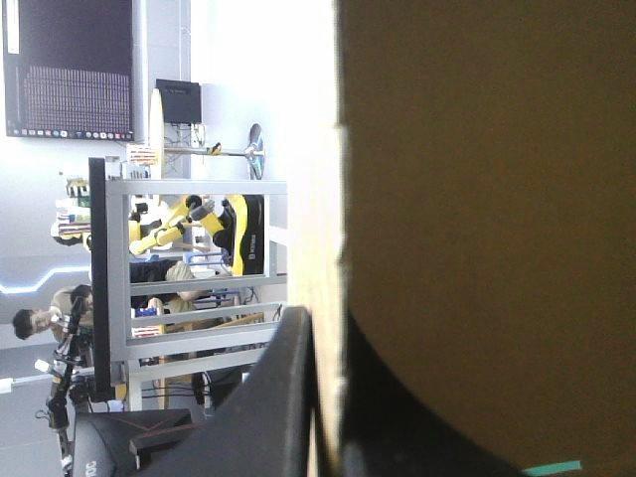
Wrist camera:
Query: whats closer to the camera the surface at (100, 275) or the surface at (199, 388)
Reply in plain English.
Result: In the comparison between the surface at (100, 275) and the surface at (199, 388), the closer to the camera is the surface at (100, 275).
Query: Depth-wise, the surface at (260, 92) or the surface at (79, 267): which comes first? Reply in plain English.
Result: Of the surface at (260, 92) and the surface at (79, 267), the camera is closer to the surface at (260, 92).
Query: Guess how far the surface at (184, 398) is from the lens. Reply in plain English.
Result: The surface at (184, 398) has a depth from the camera of 2.5 m.
